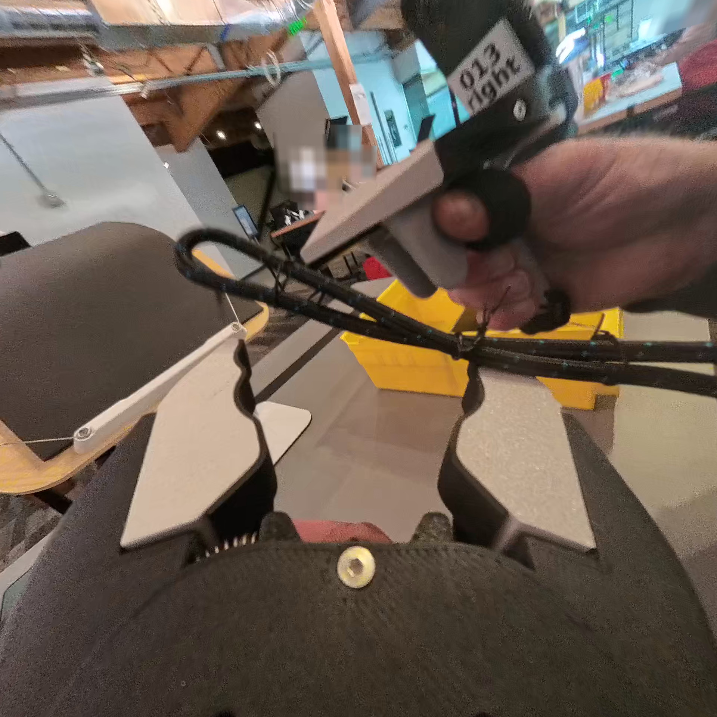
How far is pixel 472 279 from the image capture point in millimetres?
164

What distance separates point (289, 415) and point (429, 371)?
0.253 m

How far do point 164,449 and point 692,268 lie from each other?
0.228 m

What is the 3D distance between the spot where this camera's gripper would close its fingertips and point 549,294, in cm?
11.8

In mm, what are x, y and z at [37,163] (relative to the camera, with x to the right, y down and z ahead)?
(-3452, -2092, 3231)

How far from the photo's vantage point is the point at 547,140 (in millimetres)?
148

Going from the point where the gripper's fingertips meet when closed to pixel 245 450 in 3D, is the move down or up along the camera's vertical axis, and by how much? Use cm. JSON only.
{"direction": "down", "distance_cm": 3.3}

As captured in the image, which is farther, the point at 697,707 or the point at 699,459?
the point at 699,459

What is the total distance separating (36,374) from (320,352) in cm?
42.7

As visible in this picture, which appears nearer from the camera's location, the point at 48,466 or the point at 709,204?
the point at 709,204

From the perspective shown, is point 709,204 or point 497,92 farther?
point 497,92

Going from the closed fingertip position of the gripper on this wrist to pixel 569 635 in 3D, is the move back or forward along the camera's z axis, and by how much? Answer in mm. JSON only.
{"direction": "back", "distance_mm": 101}

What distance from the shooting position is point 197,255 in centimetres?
46.8

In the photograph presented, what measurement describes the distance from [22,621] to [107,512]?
17mm

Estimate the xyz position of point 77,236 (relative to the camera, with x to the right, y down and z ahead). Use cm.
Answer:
(-46.2, -20.1, 49.5)

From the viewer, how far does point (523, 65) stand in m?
0.157

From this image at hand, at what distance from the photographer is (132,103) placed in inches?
186.07

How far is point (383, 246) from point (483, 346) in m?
0.077

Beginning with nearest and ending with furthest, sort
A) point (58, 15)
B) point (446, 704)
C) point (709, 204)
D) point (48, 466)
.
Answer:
point (446, 704), point (709, 204), point (48, 466), point (58, 15)

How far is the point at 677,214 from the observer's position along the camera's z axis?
0.435 feet

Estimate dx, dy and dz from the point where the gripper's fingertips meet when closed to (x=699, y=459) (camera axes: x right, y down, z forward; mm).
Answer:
(258, 87, 85)

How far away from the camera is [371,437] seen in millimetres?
388

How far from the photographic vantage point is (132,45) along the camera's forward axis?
2626 mm

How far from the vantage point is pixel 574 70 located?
7.239ft

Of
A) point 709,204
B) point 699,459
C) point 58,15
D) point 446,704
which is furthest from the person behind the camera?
point 58,15

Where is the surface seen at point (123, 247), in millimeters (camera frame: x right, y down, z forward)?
(-355, -168, 454)

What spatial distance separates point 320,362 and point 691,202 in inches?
21.34
